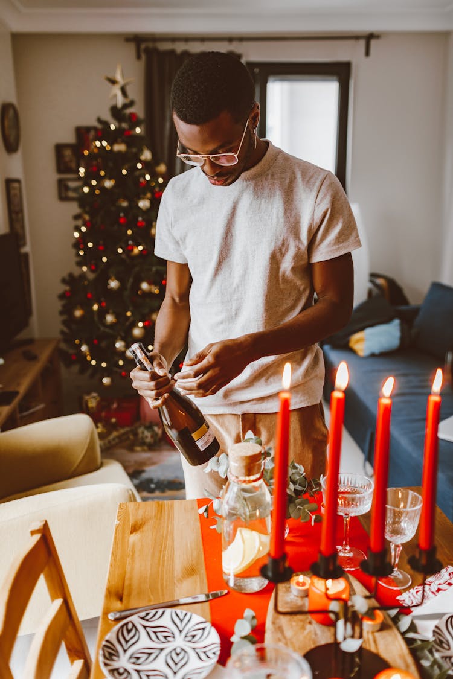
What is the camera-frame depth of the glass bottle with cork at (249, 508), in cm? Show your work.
Edge pixels: (246, 441), (246, 593)
True span across the line of sight ≈ 24.4 cm
Span in pixels = 593 - 441 = 152 px
Focal length ≈ 550 px
Distance from the camera = focal length * true span / span in pixels = 550 * 24.4 / 152 = 88.3 cm
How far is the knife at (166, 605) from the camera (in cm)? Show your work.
Edge pixels: (108, 617), (228, 593)
True span across the line of sight ≈ 19.3 cm
Span in pixels = sqrt((228 - 108)^2 + (617 - 593)^2) = 122 px
Distance from the camera = focal length * true span / span in pixels = 550 * 19.3 / 122 = 87.0 cm
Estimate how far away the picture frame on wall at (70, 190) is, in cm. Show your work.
Edge pixels: (68, 177), (68, 202)
True span across the line of sight ≈ 18.5 cm
Span in pixels = 202 - 177 = 25 px
Distance from the camera = focal length * true span / span in pixels = 550 * 18.5 / 25 = 407.0 cm
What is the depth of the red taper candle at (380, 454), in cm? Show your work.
Edge pixels: (386, 379), (375, 554)
True span across the line of sight ≈ 18.4 cm
Span in pixels = sqrt((386 - 375)^2 + (554 - 379)^2) = 175 px
Distance from the camera = focal length * true span / span in pixels = 550 * 18.4 / 175 = 57.8 cm
